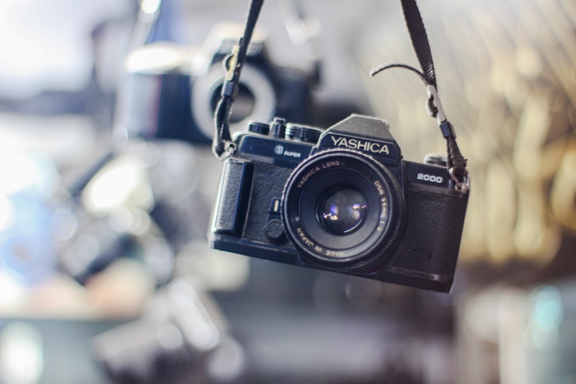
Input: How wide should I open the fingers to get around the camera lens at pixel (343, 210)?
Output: About 6.2 centimeters, judging by the image.
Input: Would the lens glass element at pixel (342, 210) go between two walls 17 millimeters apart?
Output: no
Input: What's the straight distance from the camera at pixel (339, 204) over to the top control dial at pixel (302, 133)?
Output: Looks like 4.7 centimeters.
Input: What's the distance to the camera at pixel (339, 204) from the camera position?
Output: The camera at pixel (339, 204) sits about 42.7 centimeters away.
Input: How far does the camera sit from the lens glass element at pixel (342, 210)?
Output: That's 42.6 centimeters.
